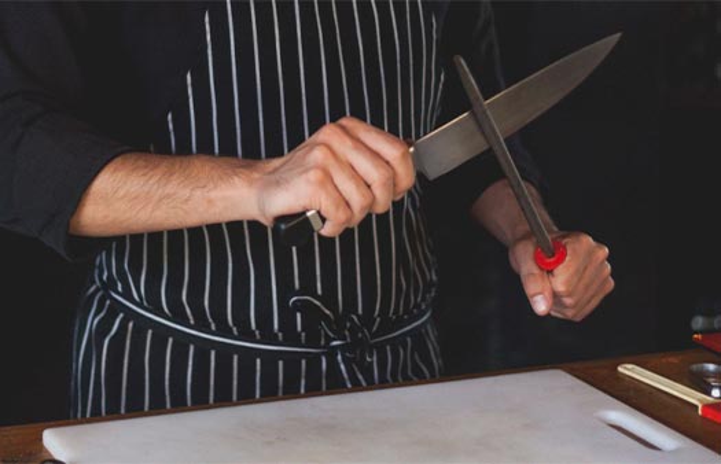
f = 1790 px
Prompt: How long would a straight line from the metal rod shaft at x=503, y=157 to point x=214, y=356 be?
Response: Straight line: 0.33 m.

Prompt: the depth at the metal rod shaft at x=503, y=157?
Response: Maybe 1.44 m.

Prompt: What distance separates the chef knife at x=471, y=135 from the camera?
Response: The chef knife at x=471, y=135 sits about 1.46 m away.

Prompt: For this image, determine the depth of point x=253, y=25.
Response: It's roughly 1.60 m from the lens.

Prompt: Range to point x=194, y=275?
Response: I'd say 1.60 m.

